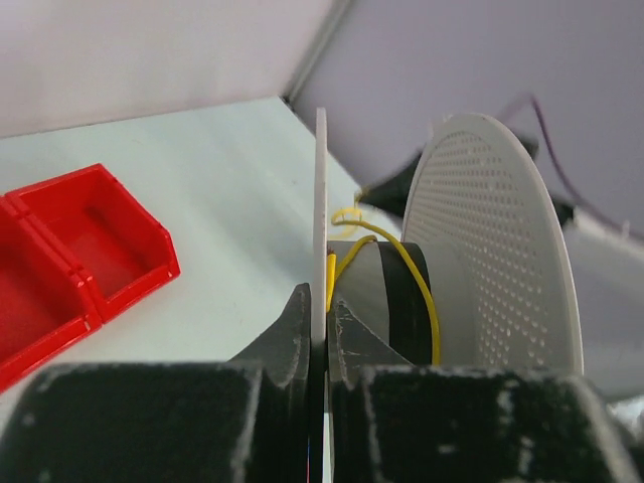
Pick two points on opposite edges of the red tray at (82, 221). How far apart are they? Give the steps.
Real size ≈ 18.2 cm
Opposite edges: (8, 193), (94, 327)
Apparent size = √((94 − 8)² + (327 − 193)²) = 159 px
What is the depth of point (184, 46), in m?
0.676
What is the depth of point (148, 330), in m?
0.518
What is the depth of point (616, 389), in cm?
51.5
